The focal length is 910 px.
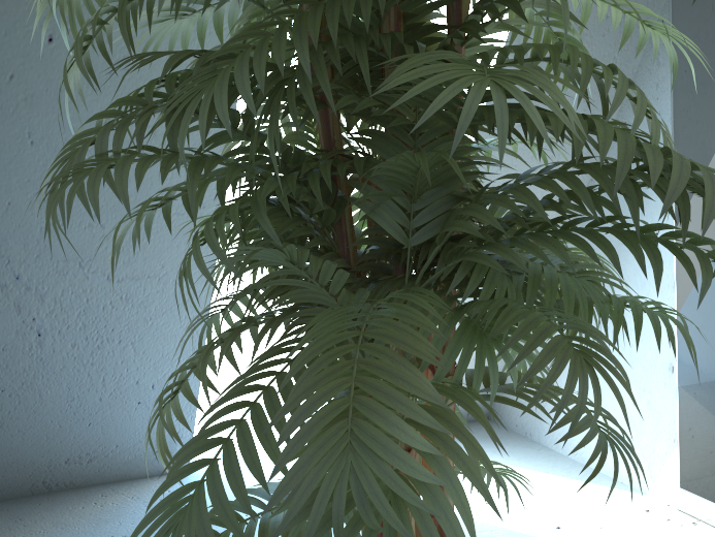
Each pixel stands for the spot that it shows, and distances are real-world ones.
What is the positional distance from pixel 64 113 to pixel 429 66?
1.45m

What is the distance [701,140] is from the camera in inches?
88.7

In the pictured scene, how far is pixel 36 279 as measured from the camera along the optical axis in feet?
7.44

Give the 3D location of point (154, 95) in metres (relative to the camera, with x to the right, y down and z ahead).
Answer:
(-0.23, -0.20, 1.04)

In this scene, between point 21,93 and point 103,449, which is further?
point 103,449

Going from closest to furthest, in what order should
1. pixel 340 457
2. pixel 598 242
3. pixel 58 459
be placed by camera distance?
1. pixel 340 457
2. pixel 598 242
3. pixel 58 459

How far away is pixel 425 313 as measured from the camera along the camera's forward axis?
986 mm

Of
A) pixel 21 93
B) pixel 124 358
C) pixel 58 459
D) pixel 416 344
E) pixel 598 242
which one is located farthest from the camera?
pixel 58 459

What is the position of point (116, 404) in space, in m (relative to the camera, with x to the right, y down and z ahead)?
(-0.69, 0.39, 2.67)

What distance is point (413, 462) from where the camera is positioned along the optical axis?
69 cm

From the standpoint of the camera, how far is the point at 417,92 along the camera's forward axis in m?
0.69

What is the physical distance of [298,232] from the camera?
106 cm

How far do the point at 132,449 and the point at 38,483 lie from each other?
0.28 meters

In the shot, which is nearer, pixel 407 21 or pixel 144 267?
pixel 407 21

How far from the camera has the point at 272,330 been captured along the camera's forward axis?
45.5 inches

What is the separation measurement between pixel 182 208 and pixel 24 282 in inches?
16.6

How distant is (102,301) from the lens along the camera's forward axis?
7.83 feet

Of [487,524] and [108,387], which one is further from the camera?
[108,387]

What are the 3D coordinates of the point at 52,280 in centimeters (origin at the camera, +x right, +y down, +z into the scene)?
(-75, 3, 229)

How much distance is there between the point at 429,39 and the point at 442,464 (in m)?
0.58

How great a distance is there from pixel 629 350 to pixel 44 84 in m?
1.70

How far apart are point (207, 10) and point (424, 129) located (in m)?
0.45

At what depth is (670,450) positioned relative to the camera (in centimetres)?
247
